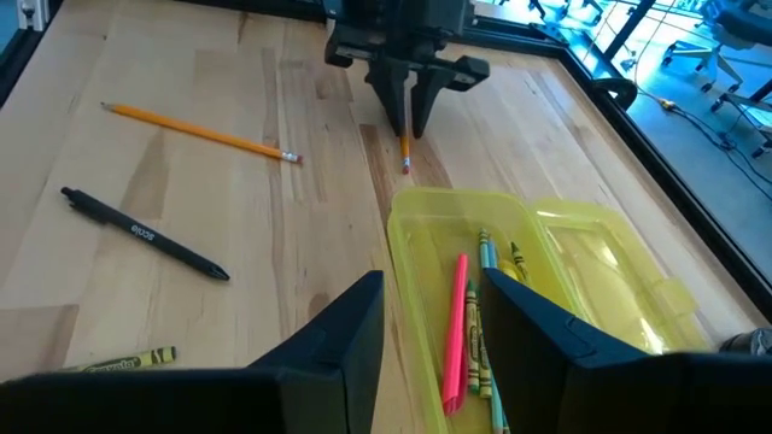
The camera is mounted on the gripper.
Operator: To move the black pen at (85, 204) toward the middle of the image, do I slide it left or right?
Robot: right
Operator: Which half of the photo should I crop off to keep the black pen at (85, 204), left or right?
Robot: right
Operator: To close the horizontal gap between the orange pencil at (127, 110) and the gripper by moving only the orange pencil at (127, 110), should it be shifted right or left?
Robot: right
